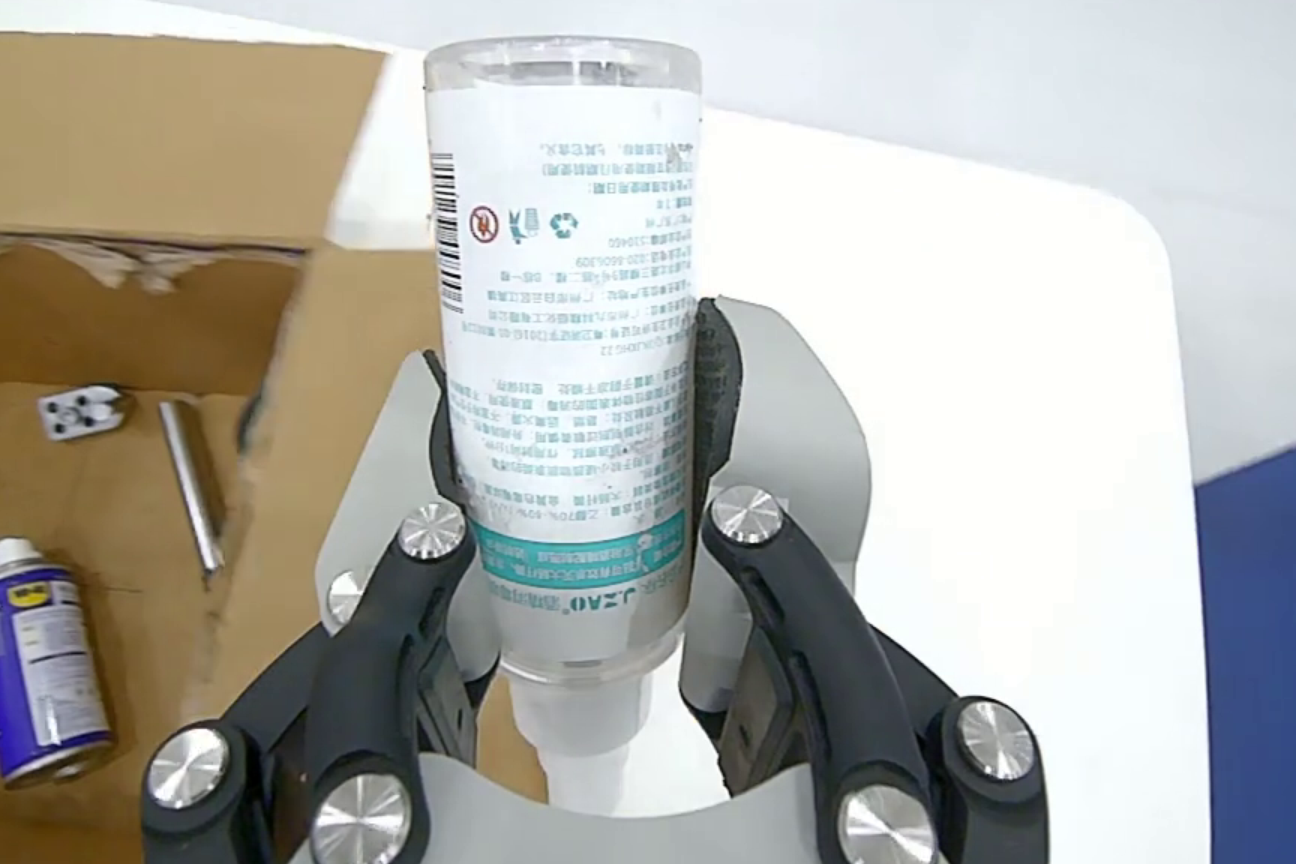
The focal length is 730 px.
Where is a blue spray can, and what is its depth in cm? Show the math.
Location: (36, 657)
Edge pixels: (17, 537), (60, 779)
Span in the image = √((60 - 17)² + (779 - 537)²) = 246 px
Actual span ≈ 11.9 cm
Distance = focal length · actual span / span in the image = 730 · 11.9 / 246 = 35.3 cm
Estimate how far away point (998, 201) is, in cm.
49.3
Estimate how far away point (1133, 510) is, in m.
0.403
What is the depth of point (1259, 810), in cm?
61.9
